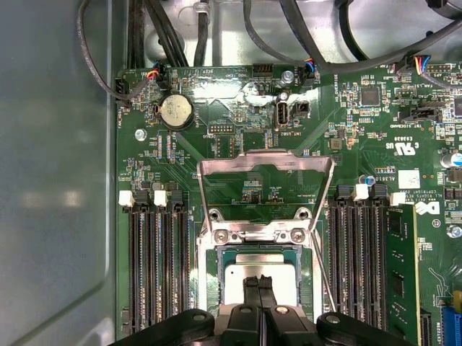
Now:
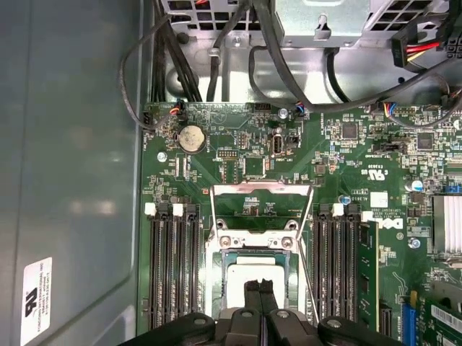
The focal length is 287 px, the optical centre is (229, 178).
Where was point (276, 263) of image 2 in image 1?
[285, 261]
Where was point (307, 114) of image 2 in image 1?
[317, 76]
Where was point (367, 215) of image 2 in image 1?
[398, 197]
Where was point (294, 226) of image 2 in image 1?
[305, 215]
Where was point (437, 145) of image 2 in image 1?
out of view
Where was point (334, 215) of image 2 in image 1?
[356, 198]
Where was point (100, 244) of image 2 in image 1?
[54, 244]
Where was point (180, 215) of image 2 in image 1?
[164, 204]
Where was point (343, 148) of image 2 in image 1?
[363, 117]
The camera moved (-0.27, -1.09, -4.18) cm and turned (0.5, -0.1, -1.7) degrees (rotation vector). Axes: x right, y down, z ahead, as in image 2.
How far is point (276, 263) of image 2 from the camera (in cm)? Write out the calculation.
Same point in image 1: (285, 261)
Lens distortion: small
Without the rotation = (285, 261) rotated by (-0.5, 0.1, 1.7) degrees = (283, 265)
Shift in x = 283 - 276 = 7 px, too small to triangulate
Depth by eye ≈ 21.3 cm
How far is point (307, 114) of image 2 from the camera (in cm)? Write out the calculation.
Same point in image 1: (317, 76)
Lens distortion: small
Without the rotation = (317, 76) rotated by (-0.5, 0.1, 1.7) degrees = (320, 81)
Shift in y = 81 - 114 = -33 px
Pixels from centre = 81 - 178 = -97 px
Depth = (focal length · move down - pixels from centre · move ahead) / shift = (287 · (-1.09) - (-97) · (-4.18)) / (-33) = (-312.83 - 405.46) / (-33) = -718.29 / (-33) = 21.8 cm
